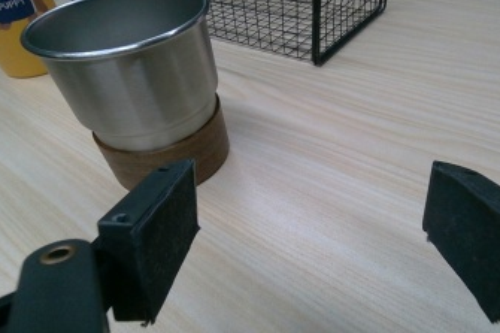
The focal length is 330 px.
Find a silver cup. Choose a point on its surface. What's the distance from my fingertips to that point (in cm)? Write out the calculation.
Where the fingertips would meet: at (304, 172), depth ≈ 11.2 cm
Silver cup: at (130, 75), depth ≈ 12.5 cm
Forward = object depth - fingertip depth = 12.5 - 11.2 = 1.3 cm
Right of the fingertips ≈ -6.6 cm
Down from the fingertips ≈ -3.7 cm
Straight-line distance = sqrt(forward^2 + right^2 + down^2) = sqrt(1.3^2 + (-6.6)^2 + (-3.7)^2) = 7.7 cm
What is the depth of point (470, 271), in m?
0.08
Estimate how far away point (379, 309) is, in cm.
12.4
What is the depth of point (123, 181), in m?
0.17
